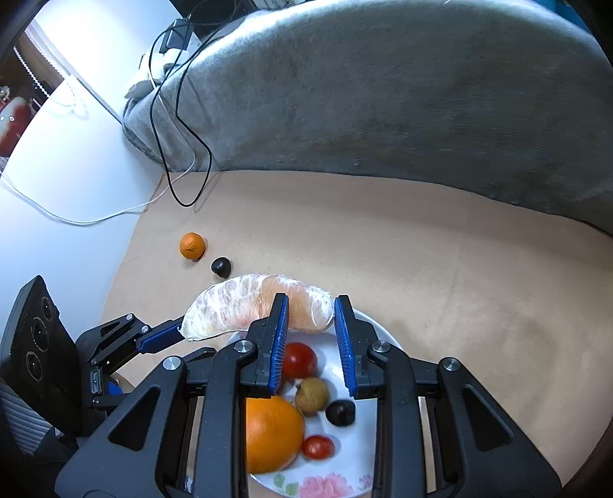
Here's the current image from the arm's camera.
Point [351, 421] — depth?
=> 13.6 cm
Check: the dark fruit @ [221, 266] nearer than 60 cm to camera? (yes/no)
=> yes
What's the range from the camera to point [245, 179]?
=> 33.8 cm
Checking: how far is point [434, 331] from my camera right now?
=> 15.7 cm
